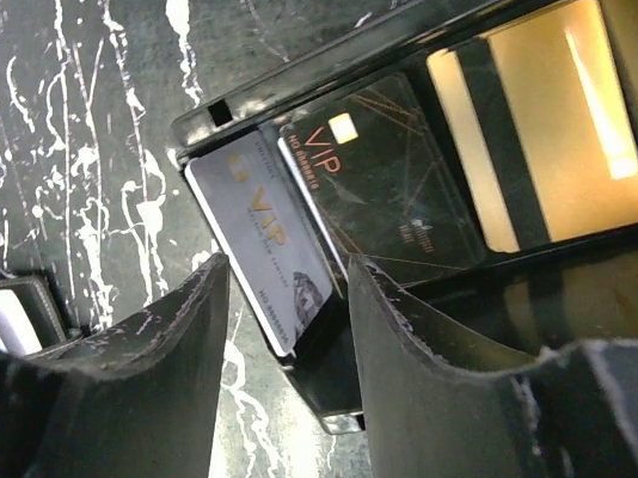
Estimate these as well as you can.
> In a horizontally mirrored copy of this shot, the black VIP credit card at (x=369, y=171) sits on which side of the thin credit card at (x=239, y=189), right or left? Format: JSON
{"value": "left"}
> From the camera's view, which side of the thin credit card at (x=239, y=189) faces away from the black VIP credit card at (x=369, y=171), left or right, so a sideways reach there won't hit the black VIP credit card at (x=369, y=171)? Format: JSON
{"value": "left"}
